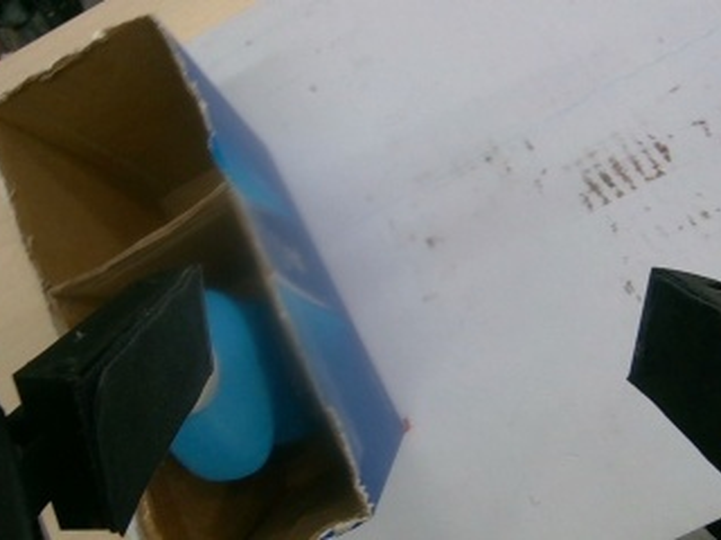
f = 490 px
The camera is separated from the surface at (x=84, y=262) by 10 inches.
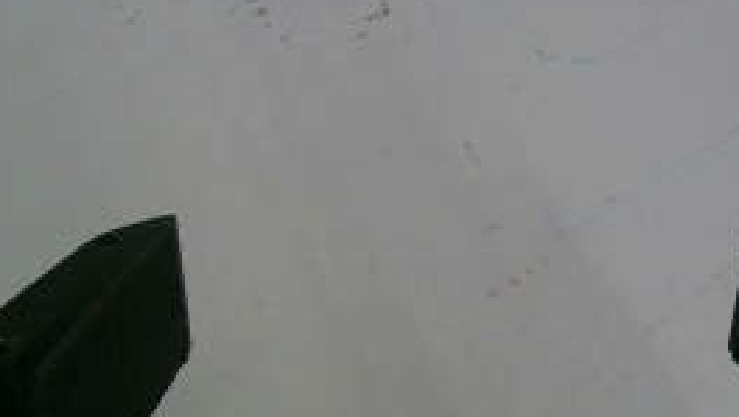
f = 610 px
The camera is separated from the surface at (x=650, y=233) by 11 inches.
